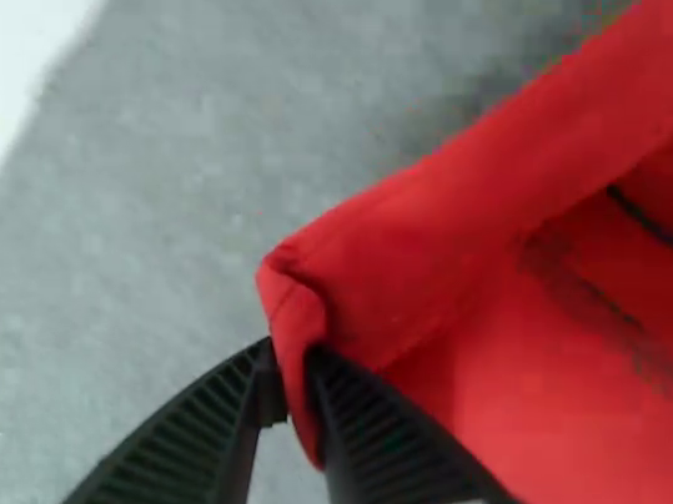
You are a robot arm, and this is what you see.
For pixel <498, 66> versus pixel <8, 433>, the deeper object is pixel <8, 433>.
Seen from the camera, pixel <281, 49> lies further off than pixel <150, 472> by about 0.171 metres.
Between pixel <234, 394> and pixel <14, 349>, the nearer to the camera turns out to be pixel <234, 394>.
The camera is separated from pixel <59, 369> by 0.318 metres.
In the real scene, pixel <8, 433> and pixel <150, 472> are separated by 0.314 metres, point to point.
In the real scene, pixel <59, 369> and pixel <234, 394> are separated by 0.255 metres, point to point.
